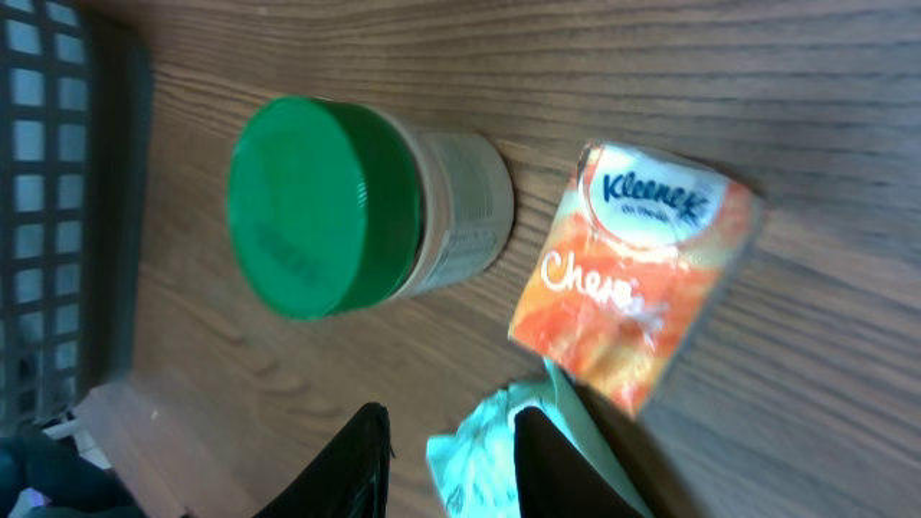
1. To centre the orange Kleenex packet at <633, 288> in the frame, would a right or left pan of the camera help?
right
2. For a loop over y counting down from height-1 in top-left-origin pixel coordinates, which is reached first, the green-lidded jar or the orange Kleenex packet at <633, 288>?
the orange Kleenex packet
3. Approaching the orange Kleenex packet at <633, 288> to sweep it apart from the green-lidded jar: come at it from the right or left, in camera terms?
left
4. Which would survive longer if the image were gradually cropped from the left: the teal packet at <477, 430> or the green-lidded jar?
the teal packet
